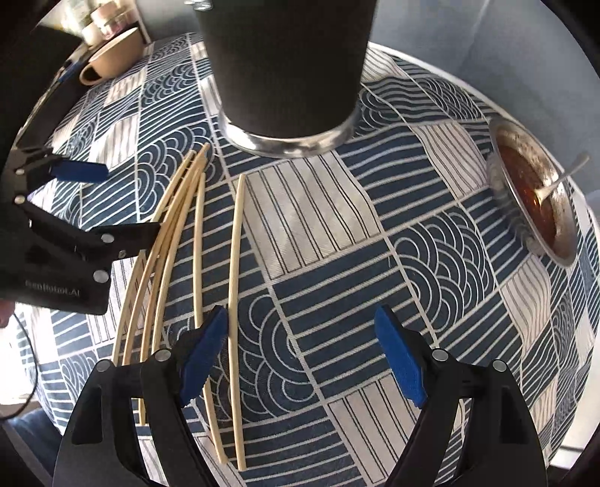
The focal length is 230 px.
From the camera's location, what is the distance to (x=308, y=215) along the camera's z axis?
13.4 centimetres

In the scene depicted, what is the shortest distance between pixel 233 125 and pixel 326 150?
69mm

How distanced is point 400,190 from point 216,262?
0.407 ft

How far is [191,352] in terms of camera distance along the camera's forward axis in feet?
0.229

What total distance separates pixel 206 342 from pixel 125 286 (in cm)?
9.0

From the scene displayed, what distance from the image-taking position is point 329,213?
0.442 ft

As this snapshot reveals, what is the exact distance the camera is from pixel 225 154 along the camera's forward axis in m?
0.148

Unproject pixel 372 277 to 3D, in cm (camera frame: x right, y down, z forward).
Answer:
(4.1, 1.6, 12.4)

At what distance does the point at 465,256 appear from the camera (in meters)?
0.127

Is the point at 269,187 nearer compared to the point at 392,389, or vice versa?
the point at 392,389

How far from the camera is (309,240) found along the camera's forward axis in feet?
0.427

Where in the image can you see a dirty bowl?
[524,177]

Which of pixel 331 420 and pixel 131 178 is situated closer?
pixel 331 420

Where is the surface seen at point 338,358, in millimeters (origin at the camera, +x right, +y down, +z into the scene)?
(21, 58, 112)

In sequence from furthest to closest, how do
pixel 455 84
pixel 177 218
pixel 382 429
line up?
pixel 455 84
pixel 177 218
pixel 382 429

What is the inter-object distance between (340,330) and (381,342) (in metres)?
0.025

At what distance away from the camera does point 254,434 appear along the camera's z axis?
9.8 centimetres

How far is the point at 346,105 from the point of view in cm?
12.9
